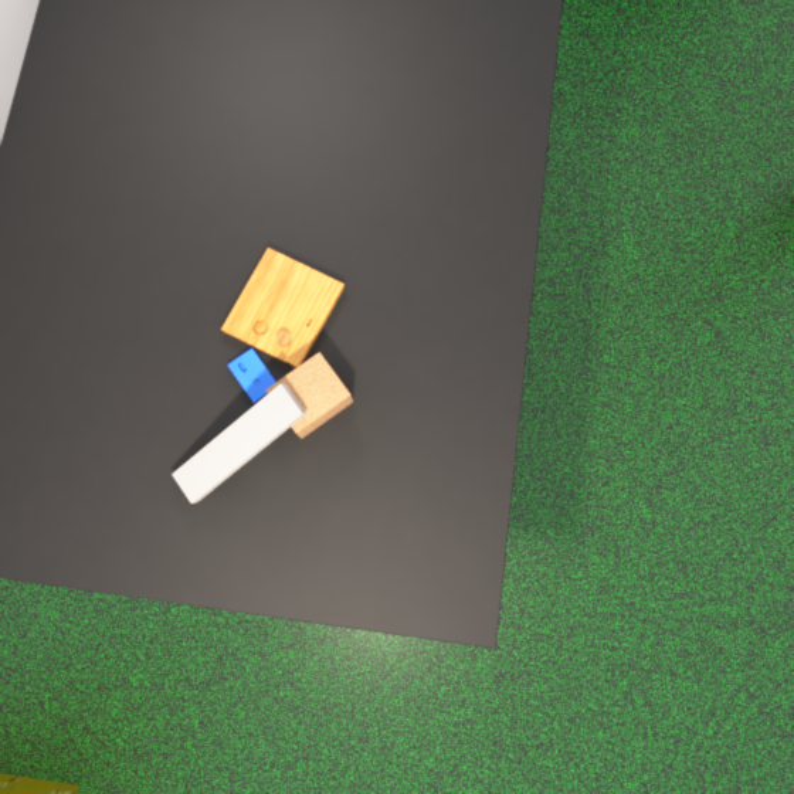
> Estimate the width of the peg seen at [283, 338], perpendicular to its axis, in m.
Roughly 0.02 m
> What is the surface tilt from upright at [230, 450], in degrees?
Roughly 73°
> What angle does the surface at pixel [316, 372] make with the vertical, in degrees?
Roughly 90°
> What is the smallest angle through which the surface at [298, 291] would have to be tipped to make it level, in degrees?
Roughly 0°
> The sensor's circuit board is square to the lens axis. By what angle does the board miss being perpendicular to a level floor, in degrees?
Roughly 79°
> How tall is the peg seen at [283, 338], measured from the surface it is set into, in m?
Roughly 0.01 m
